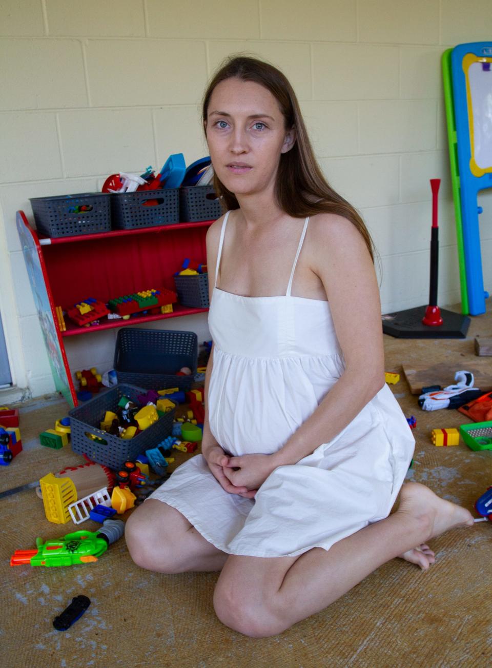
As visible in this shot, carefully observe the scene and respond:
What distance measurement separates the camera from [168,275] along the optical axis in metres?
2.90

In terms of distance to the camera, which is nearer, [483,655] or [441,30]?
[483,655]

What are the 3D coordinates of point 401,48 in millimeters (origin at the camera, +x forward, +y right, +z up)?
(3250, 824, 1514)

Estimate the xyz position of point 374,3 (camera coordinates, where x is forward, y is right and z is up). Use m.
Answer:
(3.12, 0.65, 1.68)

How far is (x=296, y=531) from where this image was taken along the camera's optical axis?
123 centimetres

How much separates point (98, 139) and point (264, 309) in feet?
5.24

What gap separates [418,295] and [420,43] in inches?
54.7

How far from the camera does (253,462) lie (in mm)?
1380

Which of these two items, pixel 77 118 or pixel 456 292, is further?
pixel 456 292

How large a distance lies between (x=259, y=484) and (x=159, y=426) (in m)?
0.80

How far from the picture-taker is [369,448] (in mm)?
1347

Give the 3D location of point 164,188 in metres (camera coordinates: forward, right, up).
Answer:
(2.46, -0.33, 0.58)

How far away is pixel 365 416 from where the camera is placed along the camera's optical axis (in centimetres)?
140

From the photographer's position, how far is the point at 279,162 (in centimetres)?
139

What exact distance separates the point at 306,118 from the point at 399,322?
46.6 inches

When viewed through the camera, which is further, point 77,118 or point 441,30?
point 441,30

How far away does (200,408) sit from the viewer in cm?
236

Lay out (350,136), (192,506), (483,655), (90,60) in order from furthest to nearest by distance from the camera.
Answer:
(350,136)
(90,60)
(192,506)
(483,655)

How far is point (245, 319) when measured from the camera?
1.41 metres

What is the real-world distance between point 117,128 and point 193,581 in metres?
1.92

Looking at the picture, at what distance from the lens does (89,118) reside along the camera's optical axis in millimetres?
2557

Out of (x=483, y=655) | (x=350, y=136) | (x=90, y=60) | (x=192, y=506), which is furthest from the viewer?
(x=350, y=136)

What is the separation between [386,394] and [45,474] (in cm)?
119
